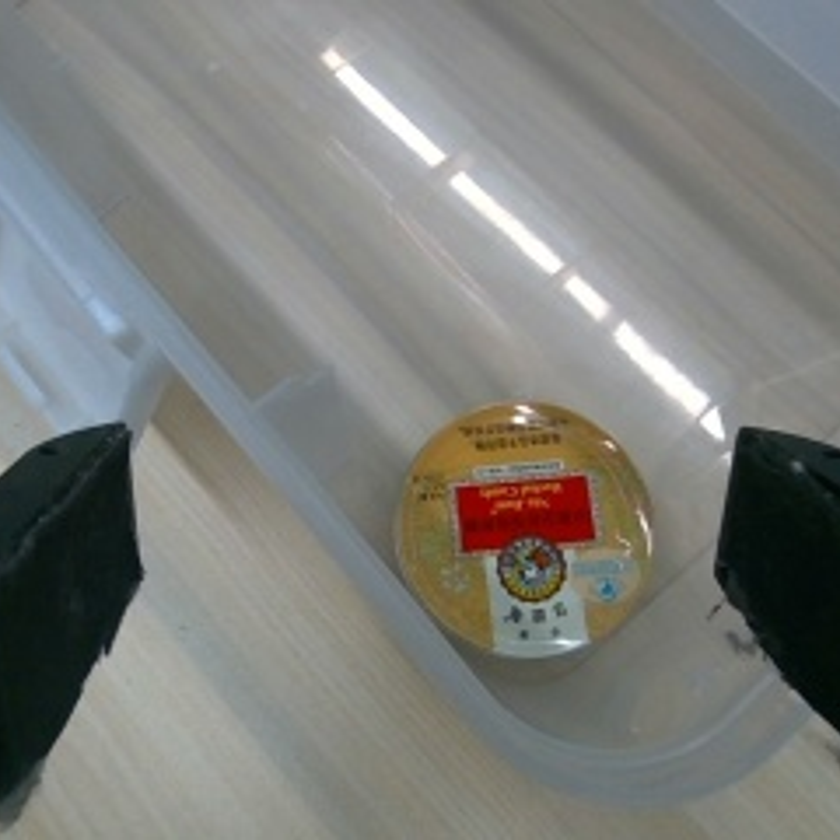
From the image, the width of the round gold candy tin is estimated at 6.7 cm.
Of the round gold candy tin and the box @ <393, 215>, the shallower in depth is the round gold candy tin.
